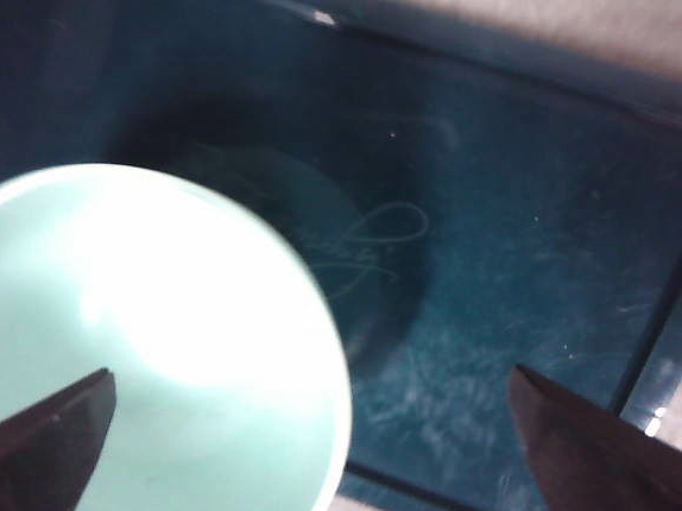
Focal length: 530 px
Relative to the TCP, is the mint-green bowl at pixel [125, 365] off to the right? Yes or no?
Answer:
No.
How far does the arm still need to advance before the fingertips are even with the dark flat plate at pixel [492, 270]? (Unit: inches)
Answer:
2.1
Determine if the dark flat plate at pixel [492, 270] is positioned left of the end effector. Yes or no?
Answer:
No.
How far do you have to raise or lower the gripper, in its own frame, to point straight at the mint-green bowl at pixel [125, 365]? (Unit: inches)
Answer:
down 1.4
